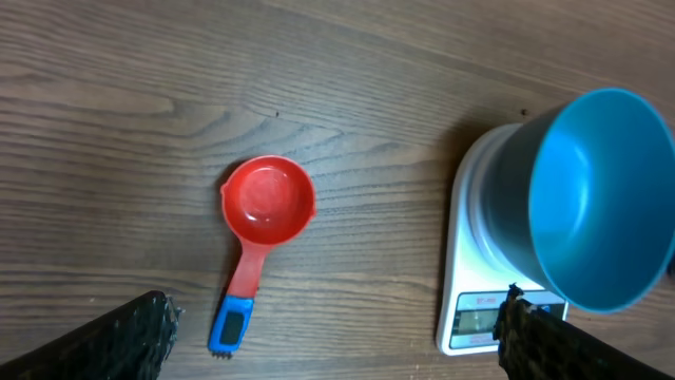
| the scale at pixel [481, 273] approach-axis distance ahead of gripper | 18 cm. |
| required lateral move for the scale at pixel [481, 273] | Right. |
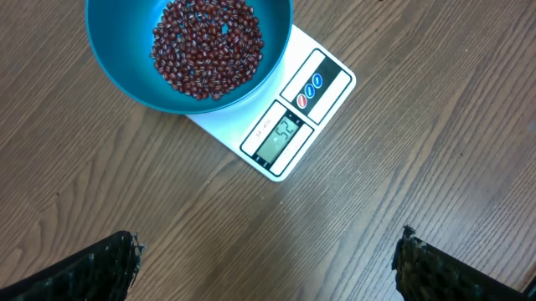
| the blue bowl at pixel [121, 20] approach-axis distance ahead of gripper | 21 cm. |
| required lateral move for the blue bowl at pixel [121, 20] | Left. |
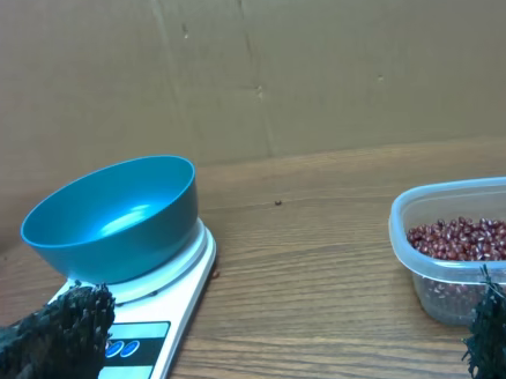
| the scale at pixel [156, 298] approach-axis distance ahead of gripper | 19 cm. |
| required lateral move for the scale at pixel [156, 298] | Left. |
